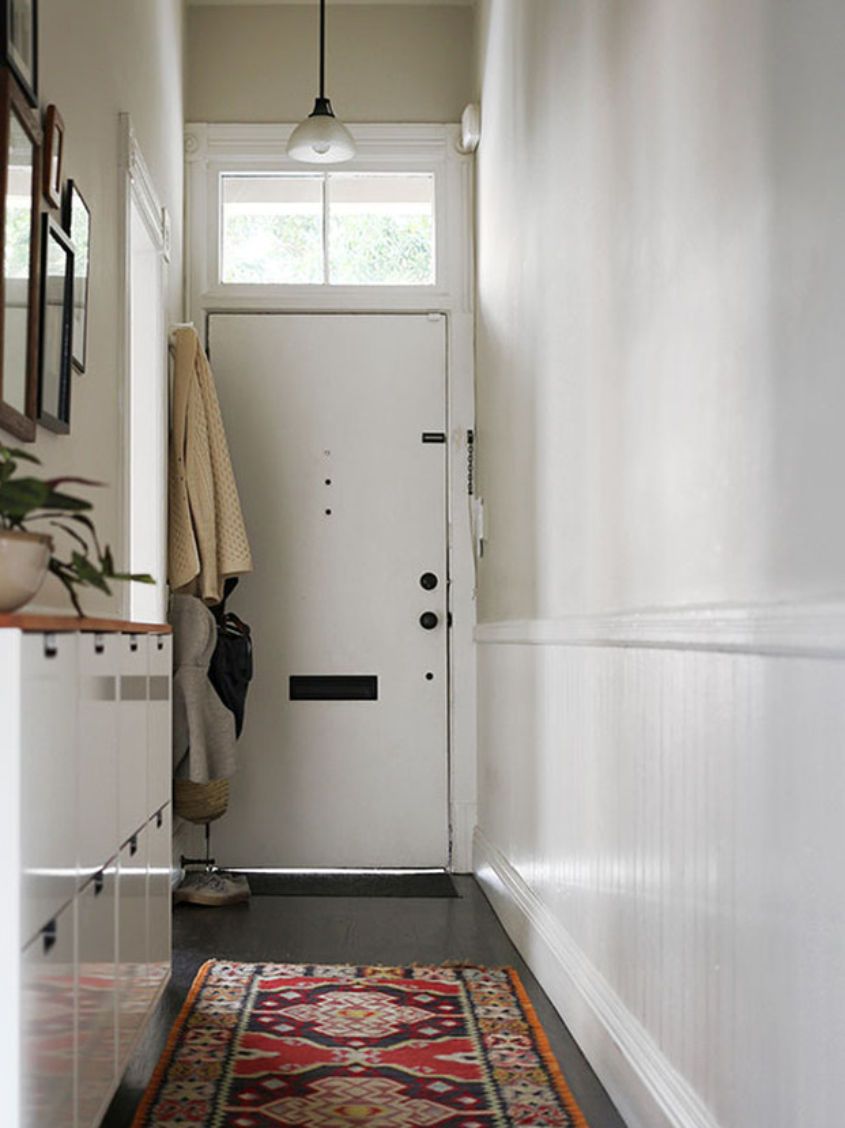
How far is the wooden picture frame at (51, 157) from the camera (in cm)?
294.2
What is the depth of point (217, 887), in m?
4.80
